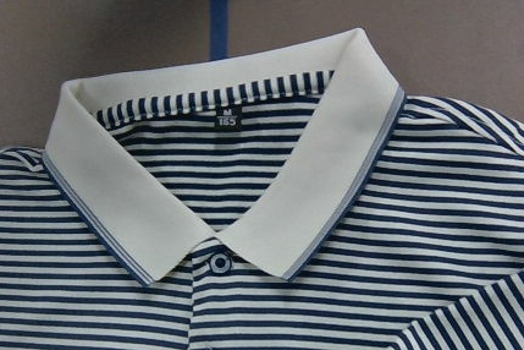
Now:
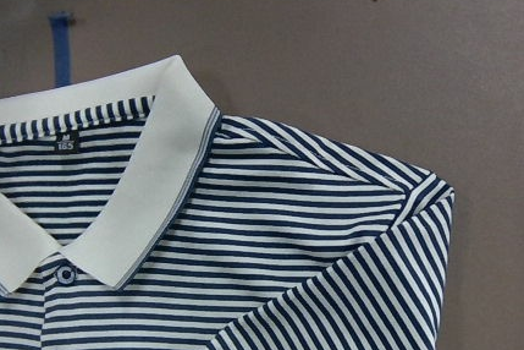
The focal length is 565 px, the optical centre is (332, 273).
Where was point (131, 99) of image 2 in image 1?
[305, 73]
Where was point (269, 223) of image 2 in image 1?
[459, 213]
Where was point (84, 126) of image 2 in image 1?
[250, 101]
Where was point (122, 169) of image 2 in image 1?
[289, 150]
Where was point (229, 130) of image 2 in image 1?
[414, 110]
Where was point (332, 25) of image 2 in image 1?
out of view
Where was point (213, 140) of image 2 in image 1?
[398, 119]
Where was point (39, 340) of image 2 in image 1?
[186, 336]
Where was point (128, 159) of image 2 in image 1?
[297, 139]
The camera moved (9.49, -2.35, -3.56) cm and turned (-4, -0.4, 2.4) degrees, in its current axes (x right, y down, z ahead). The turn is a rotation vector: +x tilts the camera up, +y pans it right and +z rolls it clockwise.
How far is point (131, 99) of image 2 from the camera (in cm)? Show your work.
In image 1: (305, 73)
Lens distortion: small
Corrected for the turn = (305, 73) rotated by (4, 0.4, -2.4) degrees = (299, 29)
Shift in x = 299 - 131 = 168 px
Pixels from centre = 299 - 332 = -33 px
Depth = (focal length * move right - pixels from centre * move ahead) / shift = (565 * 9.49 - (-33) * (-3.56)) / 168 = (5361.85 - 117.48) / 168 = 5244.37 / 168 = 31.2 cm
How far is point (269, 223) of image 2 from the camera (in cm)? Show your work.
In image 1: (459, 213)
Lens distortion: small
Corrected for the turn = (459, 213) rotated by (4, 0.4, -2.4) degrees = (461, 167)
Shift in x = 461 - 269 = 192 px
Pixels from centre = 461 - 332 = 129 px
Depth = (focal length * move right - pixels from centre * move ahead) / shift = (565 * 9.49 - 129 * (-3.56)) / 192 = (5361.85 - (-459.24)) / 192 = 5821.09 / 192 = 30.3 cm
